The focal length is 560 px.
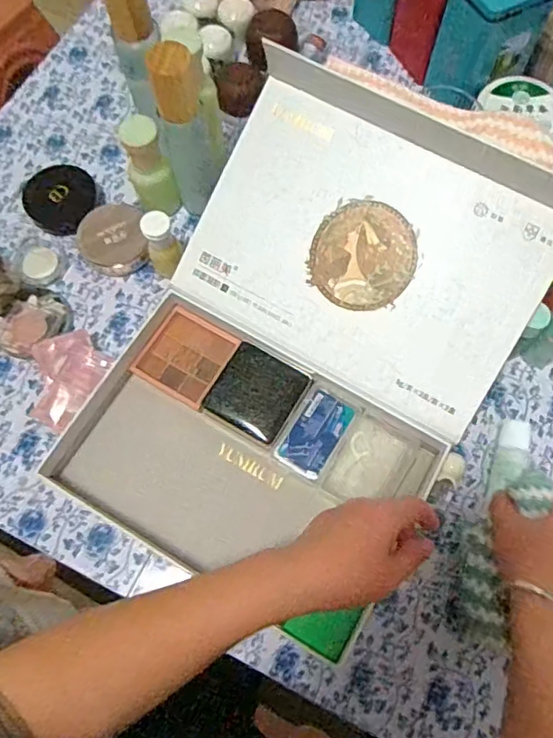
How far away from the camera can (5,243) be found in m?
0.565

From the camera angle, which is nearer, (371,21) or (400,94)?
(400,94)

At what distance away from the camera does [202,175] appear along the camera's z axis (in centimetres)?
52.3

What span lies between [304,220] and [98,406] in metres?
0.236

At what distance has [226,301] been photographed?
49.5 cm

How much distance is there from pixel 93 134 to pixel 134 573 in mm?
455

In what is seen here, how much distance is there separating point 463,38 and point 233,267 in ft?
1.063

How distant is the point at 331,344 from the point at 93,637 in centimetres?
27.5

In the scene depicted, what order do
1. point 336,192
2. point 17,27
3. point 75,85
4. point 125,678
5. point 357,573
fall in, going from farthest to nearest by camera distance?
point 17,27, point 75,85, point 336,192, point 357,573, point 125,678

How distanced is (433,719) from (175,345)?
1.215ft

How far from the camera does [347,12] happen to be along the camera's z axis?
2.234 feet

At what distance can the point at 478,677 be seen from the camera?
43.8cm

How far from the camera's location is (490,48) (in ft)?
1.747

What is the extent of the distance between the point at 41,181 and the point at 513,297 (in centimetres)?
46.6

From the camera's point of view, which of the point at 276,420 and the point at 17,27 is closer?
the point at 276,420

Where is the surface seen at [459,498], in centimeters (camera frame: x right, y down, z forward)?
(16.0, 11.3, 48.5)

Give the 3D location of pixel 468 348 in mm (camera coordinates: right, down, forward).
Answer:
(155, -17, 449)

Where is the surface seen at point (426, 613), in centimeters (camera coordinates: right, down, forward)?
(12.3, 19.9, 45.4)

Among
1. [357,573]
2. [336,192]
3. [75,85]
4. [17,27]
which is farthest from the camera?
[17,27]

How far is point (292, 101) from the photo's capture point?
1.541ft

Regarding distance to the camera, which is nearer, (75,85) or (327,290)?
(327,290)

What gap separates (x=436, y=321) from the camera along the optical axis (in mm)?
454

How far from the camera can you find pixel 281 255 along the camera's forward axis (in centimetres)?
47.9
